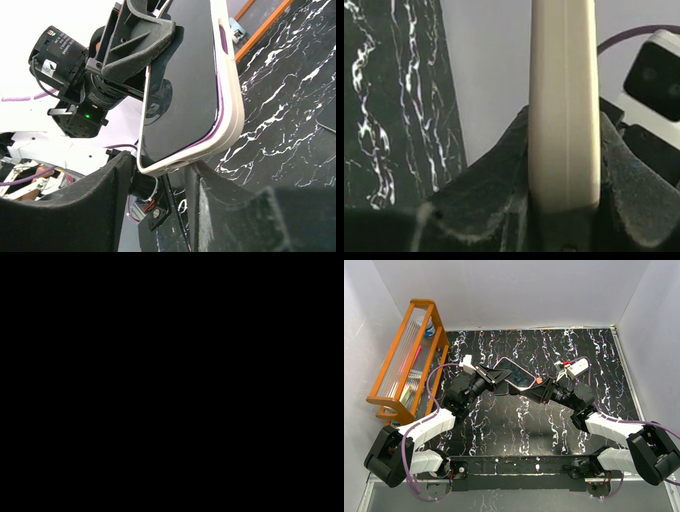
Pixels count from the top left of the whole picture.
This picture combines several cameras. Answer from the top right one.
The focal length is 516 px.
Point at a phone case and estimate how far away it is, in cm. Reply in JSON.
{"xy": [563, 30], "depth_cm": 9.8}
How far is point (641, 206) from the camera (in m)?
0.079
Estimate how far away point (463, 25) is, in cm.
77.0
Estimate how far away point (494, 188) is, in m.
0.086
